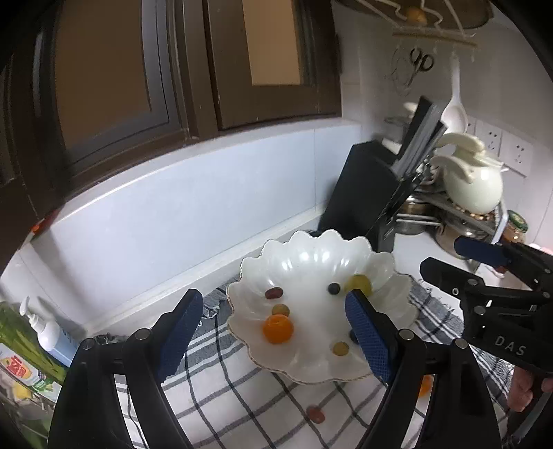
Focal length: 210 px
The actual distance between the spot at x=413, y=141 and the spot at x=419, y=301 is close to 27 cm.
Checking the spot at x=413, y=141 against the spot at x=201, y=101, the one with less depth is the spot at x=413, y=141.
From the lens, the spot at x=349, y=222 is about 39 cm away.
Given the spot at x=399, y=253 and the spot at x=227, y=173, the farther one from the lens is the spot at x=399, y=253.
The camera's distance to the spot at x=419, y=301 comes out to 31 cm.
